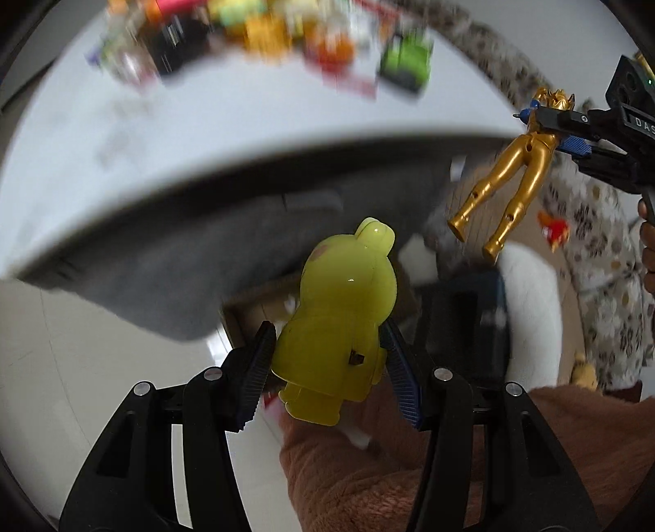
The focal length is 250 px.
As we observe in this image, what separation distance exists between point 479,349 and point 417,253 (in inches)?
23.49

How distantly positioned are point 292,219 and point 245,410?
0.765 ft

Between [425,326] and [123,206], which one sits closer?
[123,206]

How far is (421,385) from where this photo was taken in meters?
0.071

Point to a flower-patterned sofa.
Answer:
(594, 229)

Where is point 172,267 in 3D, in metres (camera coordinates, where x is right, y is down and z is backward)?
(-0.176, 0.002, -0.243)

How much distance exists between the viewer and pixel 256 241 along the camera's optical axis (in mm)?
302

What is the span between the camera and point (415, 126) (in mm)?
191

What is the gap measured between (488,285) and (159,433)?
2.331 feet

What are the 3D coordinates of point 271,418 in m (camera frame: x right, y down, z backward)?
(-0.199, 0.517, -0.728)

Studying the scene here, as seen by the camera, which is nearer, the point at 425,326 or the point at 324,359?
the point at 324,359

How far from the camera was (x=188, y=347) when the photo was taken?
71.7cm

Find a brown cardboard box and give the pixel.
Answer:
(254, 303)

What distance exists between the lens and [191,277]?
296 mm

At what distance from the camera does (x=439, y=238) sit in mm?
988

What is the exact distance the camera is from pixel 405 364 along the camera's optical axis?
8.1cm

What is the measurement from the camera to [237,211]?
0.207 metres

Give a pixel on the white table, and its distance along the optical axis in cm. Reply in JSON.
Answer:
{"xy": [246, 135], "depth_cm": 13.9}

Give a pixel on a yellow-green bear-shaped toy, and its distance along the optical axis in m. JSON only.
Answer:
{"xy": [344, 311], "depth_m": 0.104}

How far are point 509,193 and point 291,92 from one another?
41.11 inches

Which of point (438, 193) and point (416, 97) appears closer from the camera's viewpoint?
point (416, 97)
